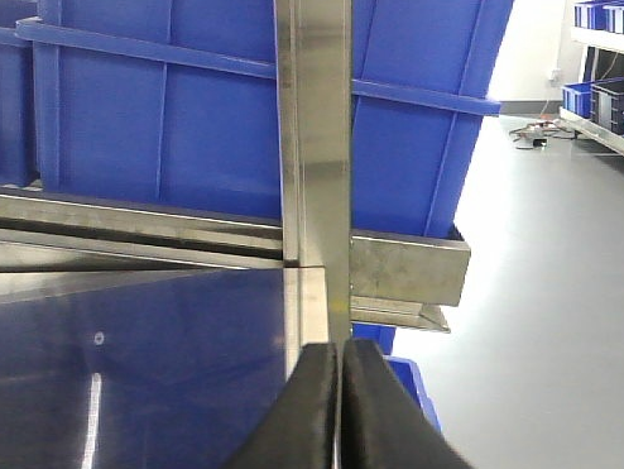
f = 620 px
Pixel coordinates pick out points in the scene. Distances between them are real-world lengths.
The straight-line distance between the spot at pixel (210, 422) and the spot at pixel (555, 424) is 158.9 centimeters.
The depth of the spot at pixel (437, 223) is 69.3 centimeters.
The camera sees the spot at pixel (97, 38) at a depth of 59.6 centimeters.
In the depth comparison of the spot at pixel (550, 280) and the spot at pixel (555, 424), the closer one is the spot at pixel (555, 424).
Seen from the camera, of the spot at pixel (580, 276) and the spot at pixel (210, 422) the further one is the spot at pixel (580, 276).
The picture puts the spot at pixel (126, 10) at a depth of 60.1 centimeters.
